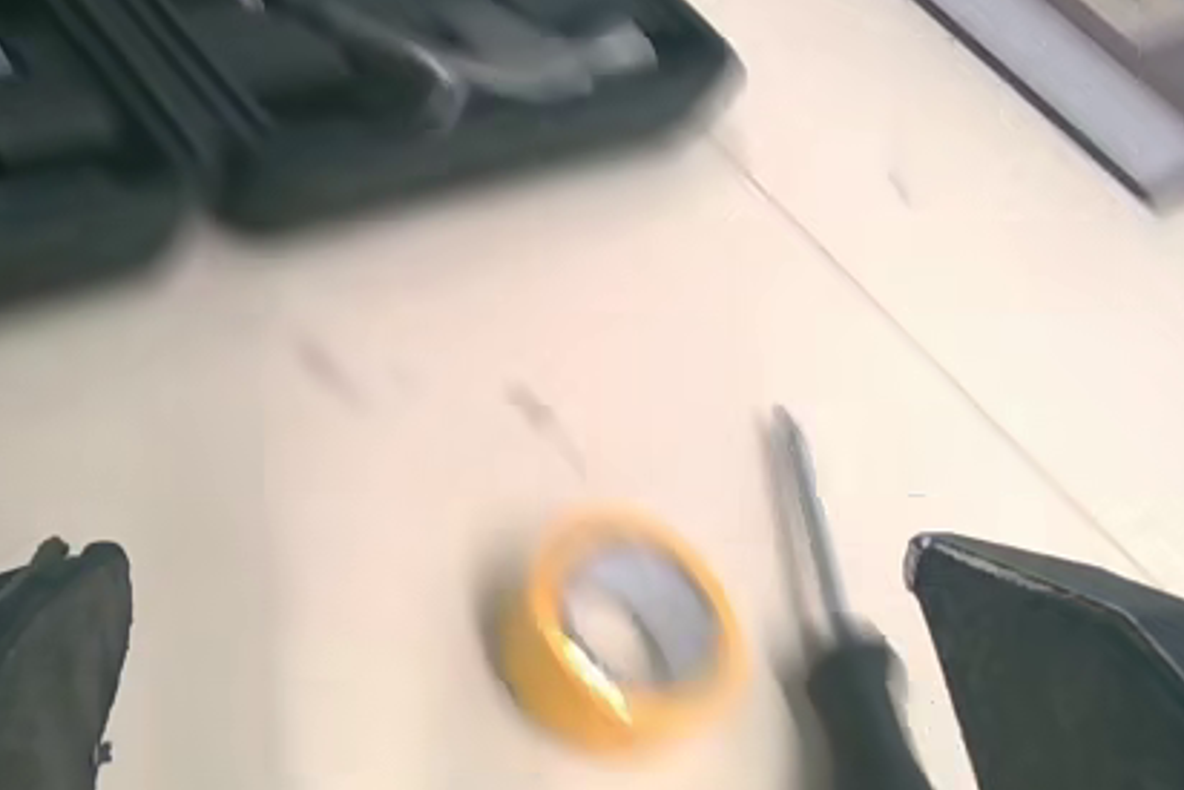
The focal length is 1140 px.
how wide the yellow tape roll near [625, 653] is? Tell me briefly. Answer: Edge to edge, the yellow tape roll near [625, 653] spans 0.042 m.
